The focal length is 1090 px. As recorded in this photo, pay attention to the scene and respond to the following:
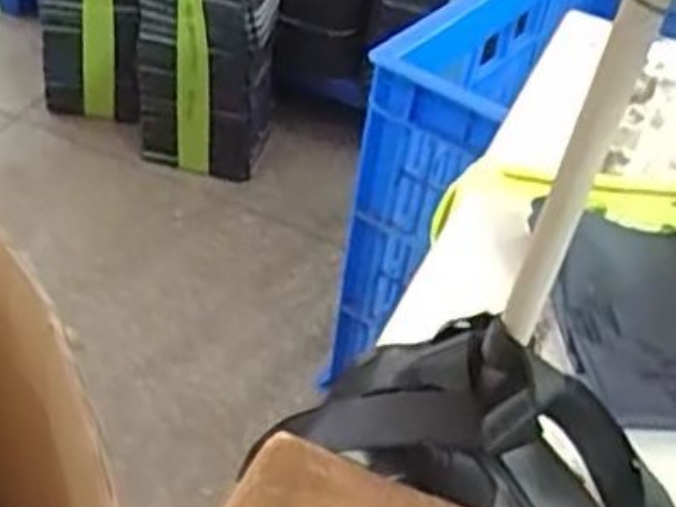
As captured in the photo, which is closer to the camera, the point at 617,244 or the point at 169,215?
the point at 617,244

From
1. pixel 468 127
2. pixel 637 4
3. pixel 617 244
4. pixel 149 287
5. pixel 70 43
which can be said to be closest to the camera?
pixel 637 4

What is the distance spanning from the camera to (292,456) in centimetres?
52.0

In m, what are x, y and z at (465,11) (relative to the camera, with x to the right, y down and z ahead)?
(0.138, -0.265, 1.205)

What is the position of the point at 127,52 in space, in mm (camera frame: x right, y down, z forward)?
(-396, -379, 2030)

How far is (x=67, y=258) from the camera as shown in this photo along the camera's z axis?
76.17 inches

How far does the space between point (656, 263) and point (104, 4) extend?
1.51 meters

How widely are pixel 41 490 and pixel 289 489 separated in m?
0.77

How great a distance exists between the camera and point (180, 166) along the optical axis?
211.0 cm

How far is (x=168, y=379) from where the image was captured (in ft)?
5.24

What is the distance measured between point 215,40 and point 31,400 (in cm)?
90.1

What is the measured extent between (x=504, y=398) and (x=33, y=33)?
2095 millimetres

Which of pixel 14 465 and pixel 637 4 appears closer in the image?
pixel 637 4

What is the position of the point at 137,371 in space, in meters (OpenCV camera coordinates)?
(-0.311, 0.183, 1.685)

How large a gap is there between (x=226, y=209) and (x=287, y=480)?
1.51 metres

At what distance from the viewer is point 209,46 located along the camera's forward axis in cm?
187.4

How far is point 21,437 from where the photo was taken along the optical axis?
116.3cm

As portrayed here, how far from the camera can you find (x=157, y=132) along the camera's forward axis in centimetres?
207.7

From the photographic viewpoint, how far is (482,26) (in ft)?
4.05

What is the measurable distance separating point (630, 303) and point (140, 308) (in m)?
1.28

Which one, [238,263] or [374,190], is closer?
[374,190]

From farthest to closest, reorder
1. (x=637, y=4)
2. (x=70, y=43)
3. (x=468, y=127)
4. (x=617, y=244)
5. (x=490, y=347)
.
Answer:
(x=70, y=43) > (x=468, y=127) > (x=617, y=244) > (x=490, y=347) > (x=637, y=4)

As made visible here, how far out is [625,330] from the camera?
0.62 meters
